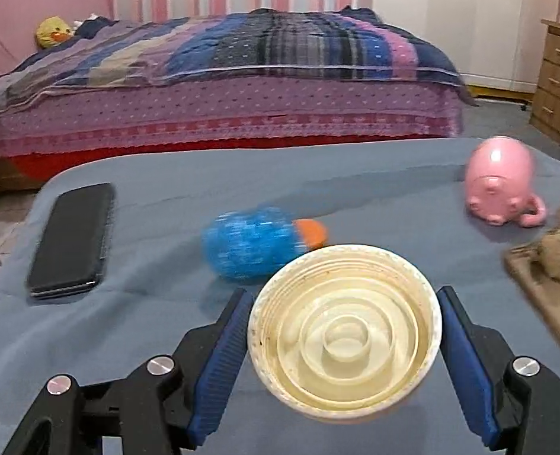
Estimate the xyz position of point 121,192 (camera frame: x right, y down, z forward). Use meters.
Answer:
(-0.188, -0.037, 0.400)

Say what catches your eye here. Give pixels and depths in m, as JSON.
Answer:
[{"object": "bed", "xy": [223, 89], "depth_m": 1.134}, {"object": "pink pig mug", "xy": [502, 183], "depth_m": 0.301}, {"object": "grey table", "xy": [152, 320], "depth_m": 0.260}, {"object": "cream paper cup", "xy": [345, 349], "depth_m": 0.105}, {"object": "black phone", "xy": [72, 240], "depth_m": 0.318}, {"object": "orange cap", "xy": [312, 234], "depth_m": 0.319}]

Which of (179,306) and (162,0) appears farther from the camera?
(162,0)

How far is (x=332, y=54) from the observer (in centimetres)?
109.0

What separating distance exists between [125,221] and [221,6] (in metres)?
2.960

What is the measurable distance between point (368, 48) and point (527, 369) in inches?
48.23

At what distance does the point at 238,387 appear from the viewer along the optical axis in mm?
216

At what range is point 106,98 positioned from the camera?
3.752ft

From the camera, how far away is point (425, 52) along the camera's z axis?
108.7cm

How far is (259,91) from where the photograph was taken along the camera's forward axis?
1.136m

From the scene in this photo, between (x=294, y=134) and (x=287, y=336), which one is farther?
(x=294, y=134)

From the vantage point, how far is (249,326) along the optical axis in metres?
0.108

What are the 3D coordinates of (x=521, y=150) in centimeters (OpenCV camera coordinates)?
(24.7, -7.8, 31.3)

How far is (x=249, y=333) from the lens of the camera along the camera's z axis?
0.108m

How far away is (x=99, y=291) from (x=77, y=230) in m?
0.092

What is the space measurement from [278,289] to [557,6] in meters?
3.273

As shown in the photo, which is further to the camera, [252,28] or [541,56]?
[541,56]

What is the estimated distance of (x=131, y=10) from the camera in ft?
8.675
